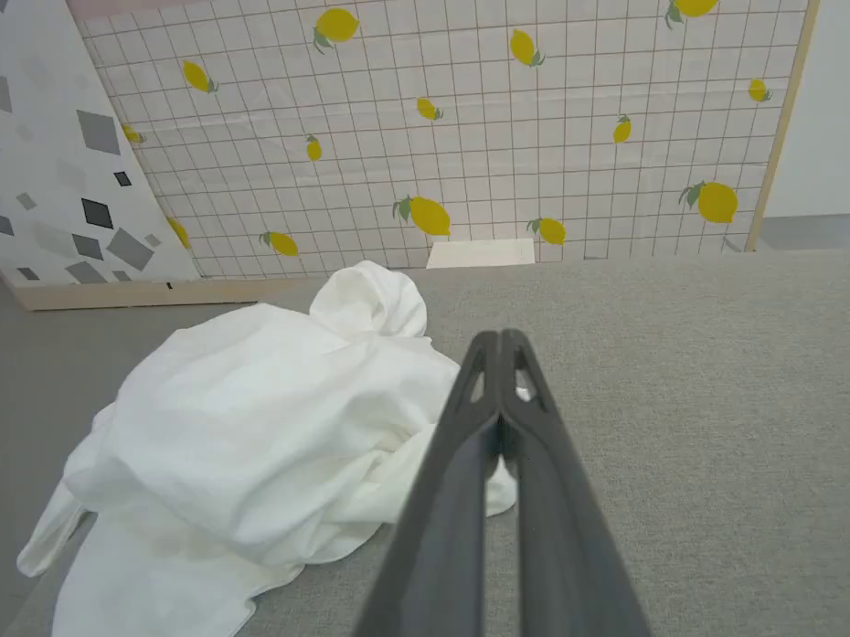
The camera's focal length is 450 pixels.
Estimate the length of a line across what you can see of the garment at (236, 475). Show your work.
True span ≈ 12.7 cm
Endpoints: (146, 356), (304, 565)
Span in the image = √((304 − 146)² + (565 − 356)²) = 262 px
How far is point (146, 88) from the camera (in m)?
0.823
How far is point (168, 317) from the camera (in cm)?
112.6
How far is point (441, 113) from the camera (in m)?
0.834
